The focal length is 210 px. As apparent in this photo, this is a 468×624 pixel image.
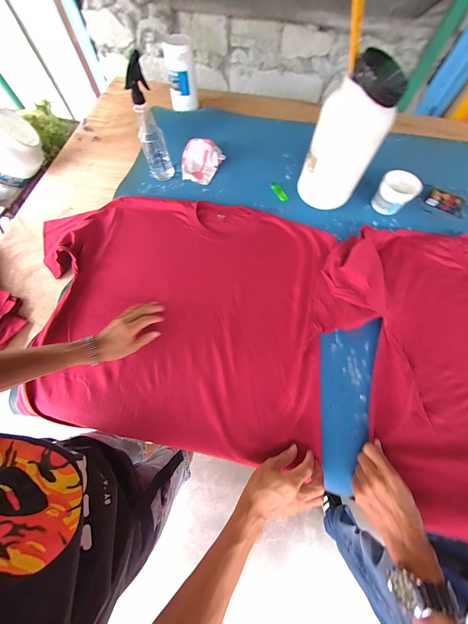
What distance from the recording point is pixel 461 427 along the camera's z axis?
0.415 m

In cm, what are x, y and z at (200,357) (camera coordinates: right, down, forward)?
(-7.3, 9.8, 45.8)

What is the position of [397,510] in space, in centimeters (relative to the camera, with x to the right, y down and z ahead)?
(24.8, 30.1, 32.1)

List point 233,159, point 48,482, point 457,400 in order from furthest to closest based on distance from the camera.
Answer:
point 233,159
point 457,400
point 48,482

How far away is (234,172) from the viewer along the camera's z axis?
0.675 m

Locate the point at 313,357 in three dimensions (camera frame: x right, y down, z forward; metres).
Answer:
(0.171, 0.098, 0.456)

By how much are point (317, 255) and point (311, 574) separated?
1.381 metres

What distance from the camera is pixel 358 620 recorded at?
2.563 feet

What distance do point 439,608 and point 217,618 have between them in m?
0.273

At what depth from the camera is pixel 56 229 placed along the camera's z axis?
23.37 inches

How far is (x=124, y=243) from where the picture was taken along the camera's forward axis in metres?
0.586

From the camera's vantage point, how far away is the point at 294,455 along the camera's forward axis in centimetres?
38.6

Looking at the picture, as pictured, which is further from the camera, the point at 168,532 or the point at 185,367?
the point at 168,532

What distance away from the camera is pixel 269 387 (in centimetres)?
44.4

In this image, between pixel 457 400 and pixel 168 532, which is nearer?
pixel 457 400

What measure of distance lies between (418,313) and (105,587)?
718 millimetres

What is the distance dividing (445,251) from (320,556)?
1362mm

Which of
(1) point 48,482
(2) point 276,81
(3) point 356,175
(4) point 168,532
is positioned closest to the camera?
(1) point 48,482

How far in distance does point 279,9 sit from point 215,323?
1.206 m

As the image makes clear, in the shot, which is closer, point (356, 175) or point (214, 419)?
point (214, 419)

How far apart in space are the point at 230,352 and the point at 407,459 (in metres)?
0.385

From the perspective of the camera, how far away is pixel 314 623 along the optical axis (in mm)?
816

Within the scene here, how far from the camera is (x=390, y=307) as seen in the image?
0.483m
